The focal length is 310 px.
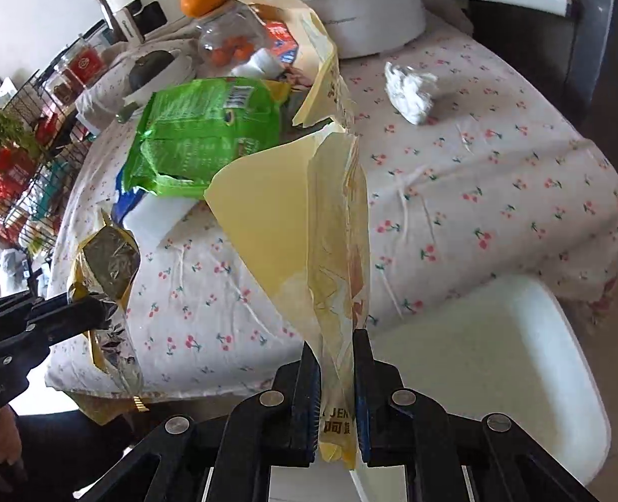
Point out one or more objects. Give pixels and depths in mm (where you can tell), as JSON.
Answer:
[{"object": "wire rack", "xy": [24, 157]}, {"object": "white bin", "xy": [476, 358], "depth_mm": 315}, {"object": "pale yellow bread-ball pouch", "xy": [314, 228]}]

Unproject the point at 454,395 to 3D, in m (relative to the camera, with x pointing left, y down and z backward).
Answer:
(-0.168, 0.171, -0.305)

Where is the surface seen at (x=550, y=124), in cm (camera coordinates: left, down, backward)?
(-24.0, -13.2, -22.2)

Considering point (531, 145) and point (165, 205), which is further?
point (165, 205)

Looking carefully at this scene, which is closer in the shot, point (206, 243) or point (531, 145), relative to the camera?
point (531, 145)

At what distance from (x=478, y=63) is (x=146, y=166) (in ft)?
1.35

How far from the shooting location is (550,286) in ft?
0.76

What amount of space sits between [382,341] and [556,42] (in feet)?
1.70

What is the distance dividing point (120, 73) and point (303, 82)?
625mm

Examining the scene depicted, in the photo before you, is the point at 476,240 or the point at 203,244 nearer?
the point at 476,240

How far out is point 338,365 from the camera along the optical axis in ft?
0.32

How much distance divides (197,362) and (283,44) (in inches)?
17.13

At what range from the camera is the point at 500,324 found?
0.966ft

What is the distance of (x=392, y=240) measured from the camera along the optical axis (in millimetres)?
232

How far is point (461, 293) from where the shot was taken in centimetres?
20.2

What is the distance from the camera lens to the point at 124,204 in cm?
33.7

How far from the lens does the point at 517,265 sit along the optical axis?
191 millimetres

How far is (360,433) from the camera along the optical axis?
72 millimetres
